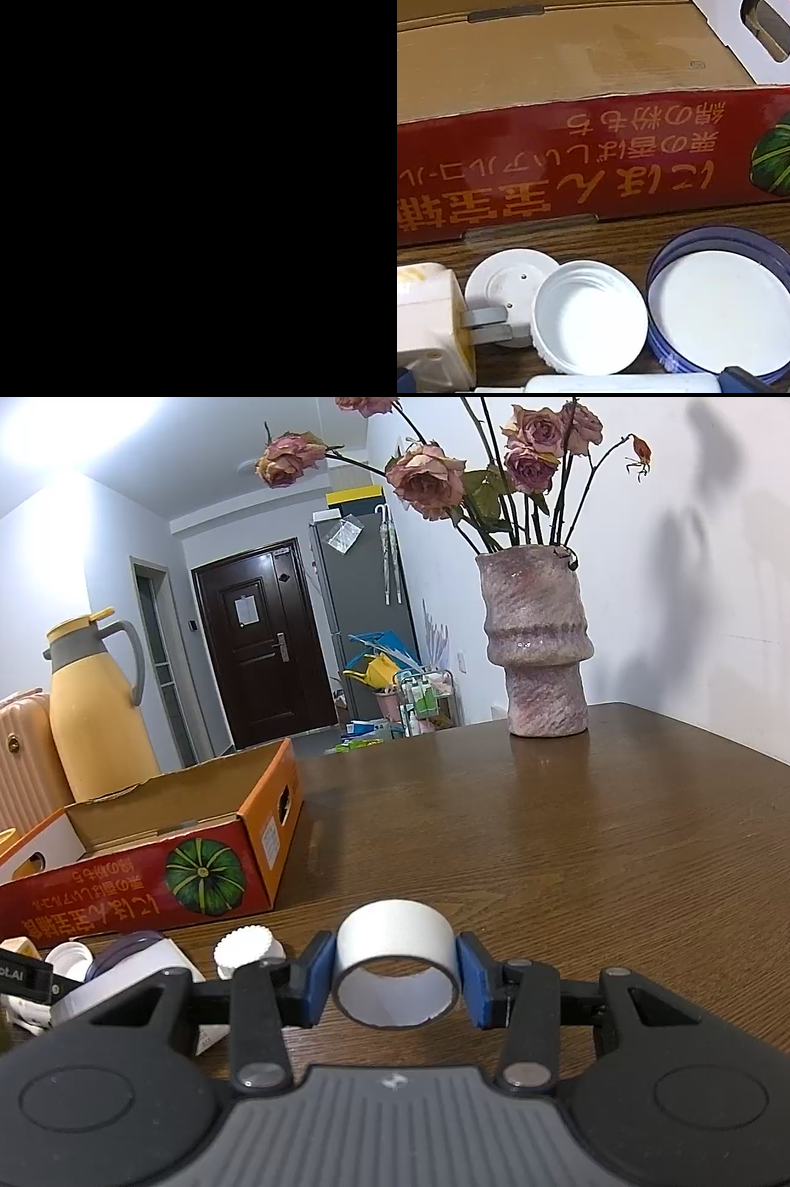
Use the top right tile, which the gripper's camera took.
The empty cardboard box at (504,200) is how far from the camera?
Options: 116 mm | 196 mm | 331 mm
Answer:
196 mm
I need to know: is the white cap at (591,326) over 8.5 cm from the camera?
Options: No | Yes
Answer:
Yes
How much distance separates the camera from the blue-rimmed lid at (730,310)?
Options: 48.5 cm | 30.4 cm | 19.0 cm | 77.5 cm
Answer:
19.0 cm
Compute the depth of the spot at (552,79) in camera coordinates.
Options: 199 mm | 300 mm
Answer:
300 mm
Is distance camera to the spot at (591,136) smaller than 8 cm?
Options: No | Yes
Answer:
No
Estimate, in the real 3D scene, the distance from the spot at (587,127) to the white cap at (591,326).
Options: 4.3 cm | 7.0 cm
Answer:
7.0 cm
